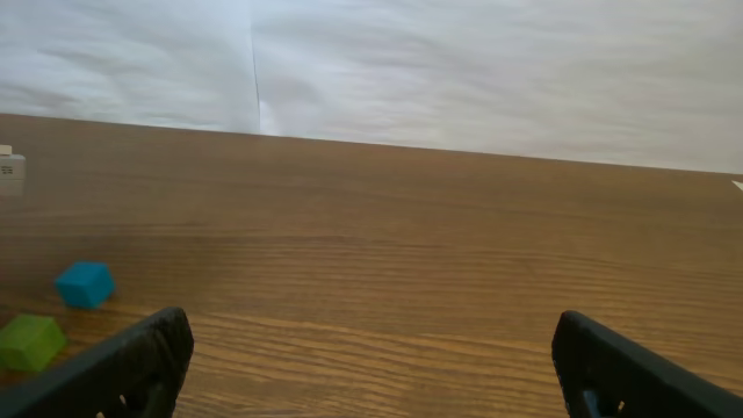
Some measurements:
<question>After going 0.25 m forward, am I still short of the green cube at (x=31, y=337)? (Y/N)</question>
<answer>N</answer>
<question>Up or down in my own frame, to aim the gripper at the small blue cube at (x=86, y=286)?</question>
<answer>down</answer>
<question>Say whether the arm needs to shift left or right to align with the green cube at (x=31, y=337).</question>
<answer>left</answer>
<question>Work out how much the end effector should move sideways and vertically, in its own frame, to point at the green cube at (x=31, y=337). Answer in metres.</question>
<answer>left by 0.231, down by 0.122</answer>
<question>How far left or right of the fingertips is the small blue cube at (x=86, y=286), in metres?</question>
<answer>left by 0.233</answer>
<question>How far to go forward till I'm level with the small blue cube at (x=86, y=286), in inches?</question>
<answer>6.4</answer>
